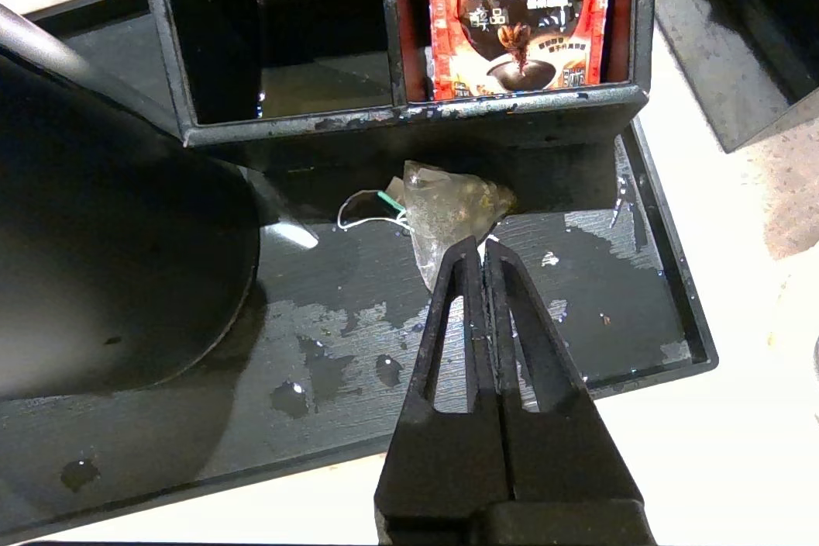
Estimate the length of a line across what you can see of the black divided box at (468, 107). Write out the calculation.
True size ≈ 16.1 cm
Edge pixels: (174, 107), (641, 107)
Size in the image = 641 − 174 = 467 px
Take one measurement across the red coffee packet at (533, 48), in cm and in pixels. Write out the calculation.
True size ≈ 6.4 cm
Edge pixels: (432, 48), (601, 48)
Size in the image = 601 − 432 = 169 px
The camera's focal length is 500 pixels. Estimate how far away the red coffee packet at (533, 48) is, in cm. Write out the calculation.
Depth = focal length × true size / size in the image = 500 × 6.4 / 169 = 18.9 cm
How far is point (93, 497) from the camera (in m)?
0.23
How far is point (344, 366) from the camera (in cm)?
22.4
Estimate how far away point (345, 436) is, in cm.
22.2
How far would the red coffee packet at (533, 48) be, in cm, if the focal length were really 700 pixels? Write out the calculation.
Depth = focal length × true size / size in the image = 700 × 6.4 / 169 = 26.5 cm
